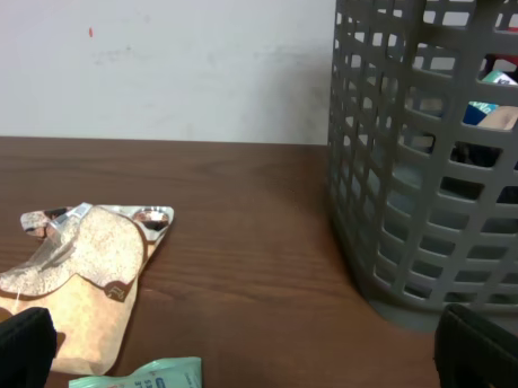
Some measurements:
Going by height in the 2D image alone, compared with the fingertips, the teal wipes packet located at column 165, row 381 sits lower.
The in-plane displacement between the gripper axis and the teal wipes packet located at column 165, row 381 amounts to 0.04 m left and 0.13 m down.
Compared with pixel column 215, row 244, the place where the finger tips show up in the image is lower.
